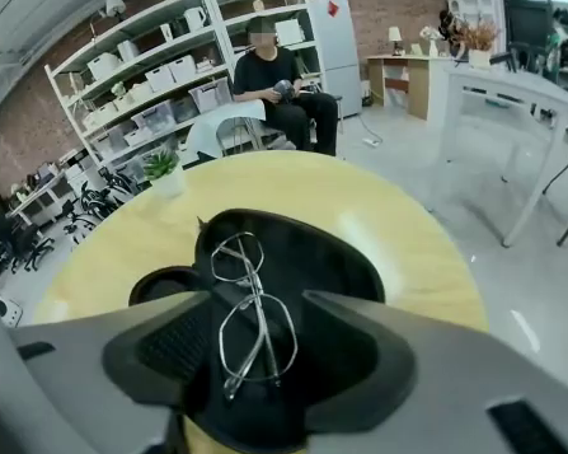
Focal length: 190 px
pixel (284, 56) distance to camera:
112.7 centimeters
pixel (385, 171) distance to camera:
137.9 centimeters
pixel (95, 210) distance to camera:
125.2 centimeters
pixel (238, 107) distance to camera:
116.5 centimeters
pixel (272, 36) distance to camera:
94.1 centimeters
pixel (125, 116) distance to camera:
159.1 centimeters
